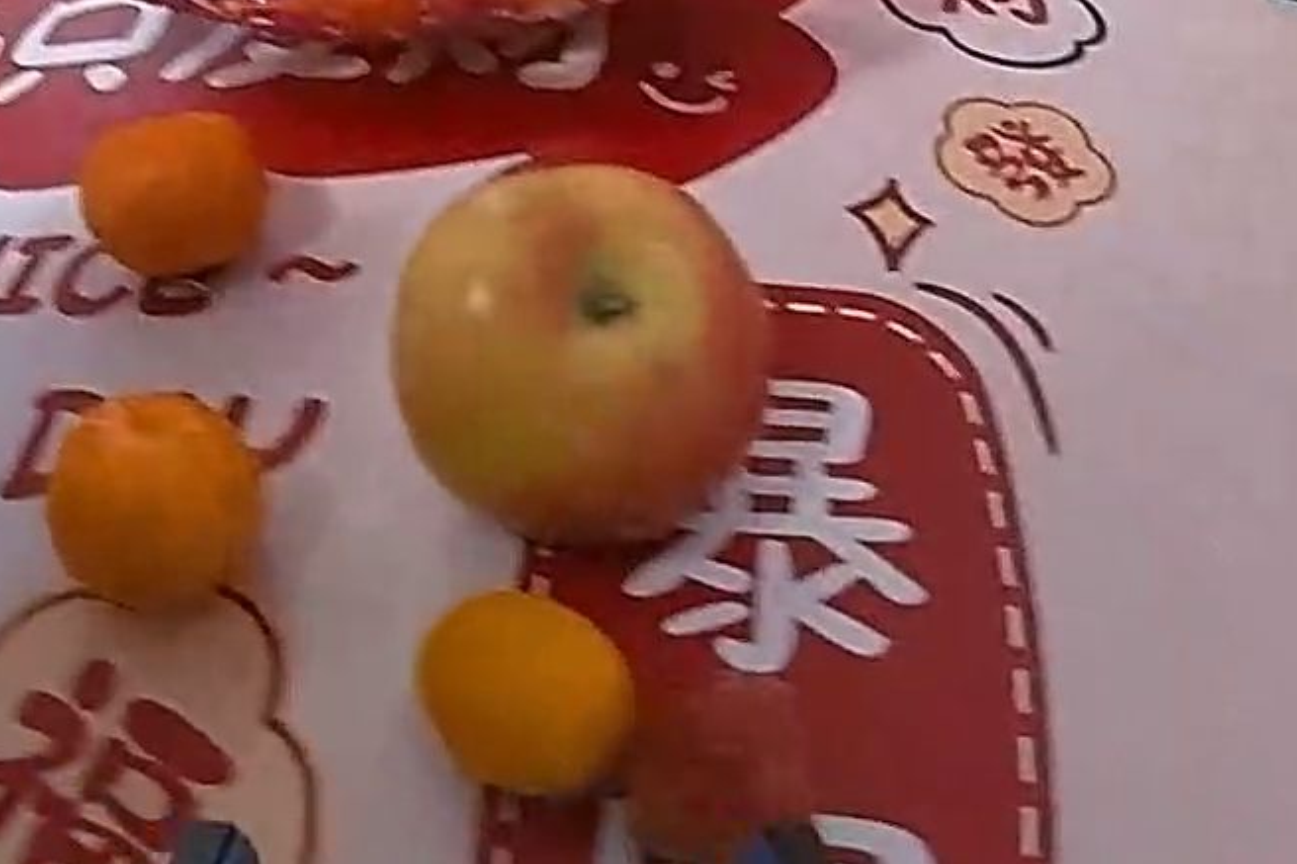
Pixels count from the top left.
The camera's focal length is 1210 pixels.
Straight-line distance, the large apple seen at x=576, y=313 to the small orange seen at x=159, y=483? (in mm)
About 77 mm apart.
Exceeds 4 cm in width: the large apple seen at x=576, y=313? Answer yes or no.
Yes
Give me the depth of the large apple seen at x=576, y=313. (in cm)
Looks like 19.2 cm.
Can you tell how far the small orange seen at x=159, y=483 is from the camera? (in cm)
The camera is 20.4 cm from the small orange seen at x=159, y=483.
